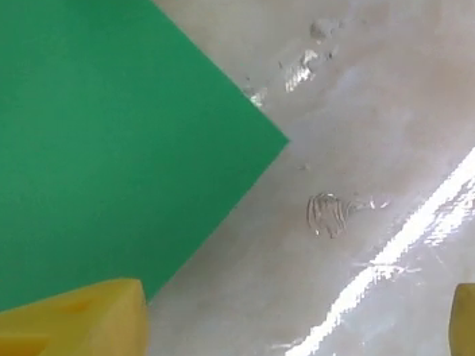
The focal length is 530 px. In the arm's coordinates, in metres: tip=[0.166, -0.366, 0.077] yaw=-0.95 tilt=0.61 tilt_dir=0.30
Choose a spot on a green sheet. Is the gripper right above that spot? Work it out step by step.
Green sheet: pixel (64, 146)
Where the gripper would land: (252, 256)
Gap right in the image ≈ -0.052 m
Gap up in the image ≈ 0.030 m
Image right, in the arm's axes = (cos(yaw), sin(yaw)) = (cos(-0.95), sin(-0.95)) = (0.582, -0.813)
Image up, in the arm's axes = (-sin(yaw), cos(yaw)) = (0.813, 0.582)
Move = gap right * image right + gap up * image up = -0.052 * (0.582, -0.813) + 0.030 * (0.813, 0.582) = (-0.006, 0.060) m
New position = tip + move = (0.166, -0.366) + (-0.006, 0.060) = (0.160, -0.306) m
Distance to move = sqrt((-0.006)^2 + 0.060^2) = 0.060 m
Lined up (within 0.02 m)? 0.060 >= 0.02, so no
